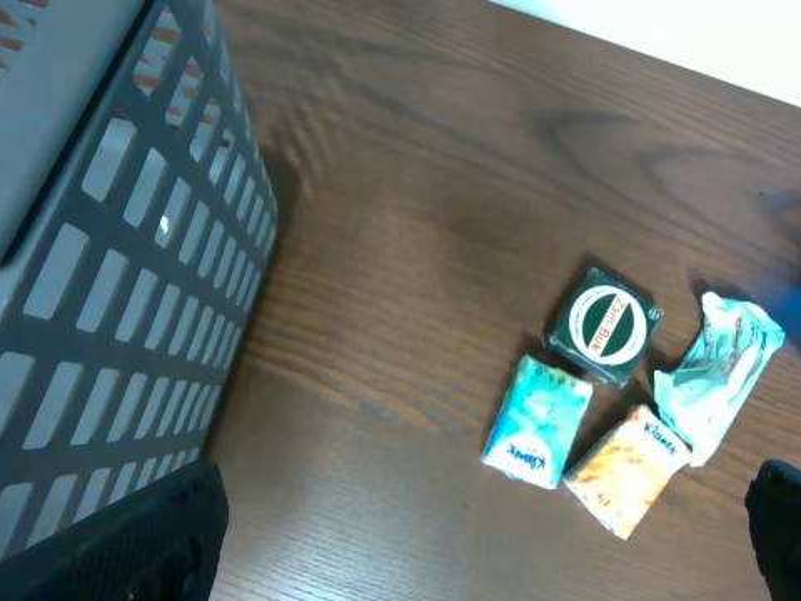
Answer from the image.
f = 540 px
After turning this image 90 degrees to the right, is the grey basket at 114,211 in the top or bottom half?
top
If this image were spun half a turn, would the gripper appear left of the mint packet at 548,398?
no
